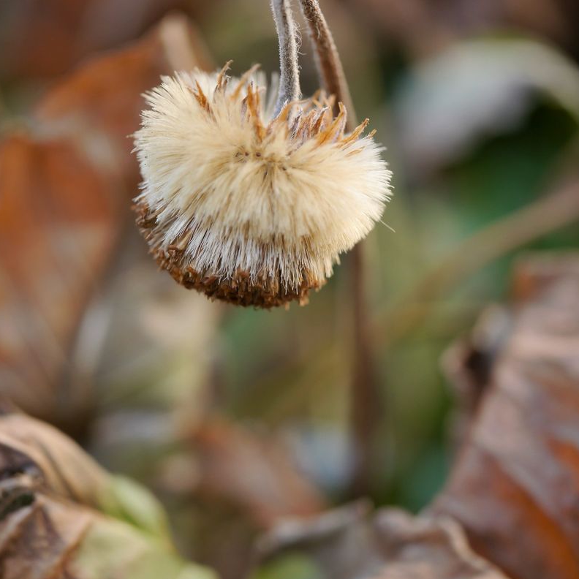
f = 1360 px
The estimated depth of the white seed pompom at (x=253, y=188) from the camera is 126 millimeters.
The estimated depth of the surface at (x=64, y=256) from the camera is 182 millimeters.
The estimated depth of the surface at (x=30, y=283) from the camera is 179 millimeters.
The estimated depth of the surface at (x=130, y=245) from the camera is 187 millimeters.
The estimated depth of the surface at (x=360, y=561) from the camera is 165 millimeters.
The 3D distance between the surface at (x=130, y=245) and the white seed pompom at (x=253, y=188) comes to 63 millimeters.
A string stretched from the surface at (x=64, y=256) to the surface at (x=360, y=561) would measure 57 millimeters.
